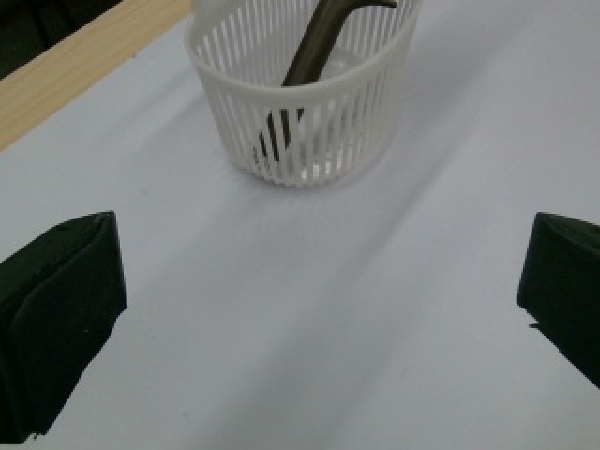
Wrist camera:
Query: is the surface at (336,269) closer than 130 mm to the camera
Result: No
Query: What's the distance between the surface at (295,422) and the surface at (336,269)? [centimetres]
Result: Straight line: 8.3 cm.
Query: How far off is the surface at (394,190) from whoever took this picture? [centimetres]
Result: About 25.6 cm.
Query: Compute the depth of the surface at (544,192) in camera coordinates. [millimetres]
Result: Approximately 253 mm.
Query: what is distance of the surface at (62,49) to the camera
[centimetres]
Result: Around 36.6 cm.
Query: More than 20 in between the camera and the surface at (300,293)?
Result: No
